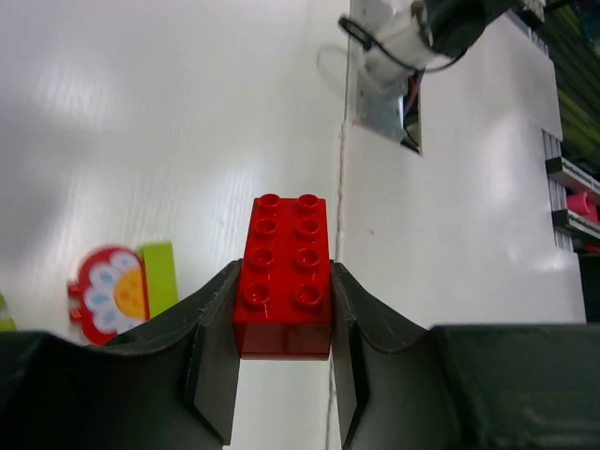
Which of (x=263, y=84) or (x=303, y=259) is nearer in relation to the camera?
(x=303, y=259)

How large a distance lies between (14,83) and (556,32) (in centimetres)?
452.9

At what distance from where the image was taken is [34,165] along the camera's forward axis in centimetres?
23.8

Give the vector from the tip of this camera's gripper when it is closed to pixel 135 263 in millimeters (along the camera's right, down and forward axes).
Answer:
(-100, 6, 84)

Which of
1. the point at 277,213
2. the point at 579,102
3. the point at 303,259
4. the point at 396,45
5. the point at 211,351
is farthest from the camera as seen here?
the point at 579,102

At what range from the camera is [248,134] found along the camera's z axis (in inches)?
13.26

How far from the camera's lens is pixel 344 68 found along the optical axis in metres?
0.43

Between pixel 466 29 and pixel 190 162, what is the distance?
0.29 metres

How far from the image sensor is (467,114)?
0.57 meters

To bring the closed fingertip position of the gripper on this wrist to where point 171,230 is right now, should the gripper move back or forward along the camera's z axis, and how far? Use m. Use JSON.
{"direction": "forward", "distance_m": 0.131}

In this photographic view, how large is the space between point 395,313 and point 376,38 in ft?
1.30

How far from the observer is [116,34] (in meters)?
0.28

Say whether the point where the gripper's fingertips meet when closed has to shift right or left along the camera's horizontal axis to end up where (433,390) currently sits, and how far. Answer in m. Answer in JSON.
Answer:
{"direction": "right", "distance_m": 0.022}

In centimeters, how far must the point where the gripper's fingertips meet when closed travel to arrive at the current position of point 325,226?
2.4

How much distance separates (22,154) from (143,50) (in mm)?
124

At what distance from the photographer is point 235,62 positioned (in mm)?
342

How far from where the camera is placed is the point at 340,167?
1.297ft

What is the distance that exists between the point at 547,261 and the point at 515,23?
50.1cm

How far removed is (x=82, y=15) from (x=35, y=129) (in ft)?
0.33

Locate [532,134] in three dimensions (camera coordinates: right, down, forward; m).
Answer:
(0.440, -0.175, 0.701)

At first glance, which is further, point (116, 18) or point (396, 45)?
point (396, 45)

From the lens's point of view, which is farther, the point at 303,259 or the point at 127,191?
the point at 127,191

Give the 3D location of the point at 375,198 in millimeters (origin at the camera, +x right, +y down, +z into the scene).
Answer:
(80, -30, 411)

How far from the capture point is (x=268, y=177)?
0.34 metres

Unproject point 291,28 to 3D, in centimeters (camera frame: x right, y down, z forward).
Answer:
(-1.3, -21.1, 39.2)

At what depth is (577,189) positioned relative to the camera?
0.76 metres

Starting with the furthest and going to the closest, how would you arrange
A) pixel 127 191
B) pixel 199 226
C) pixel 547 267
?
pixel 547 267 → pixel 199 226 → pixel 127 191
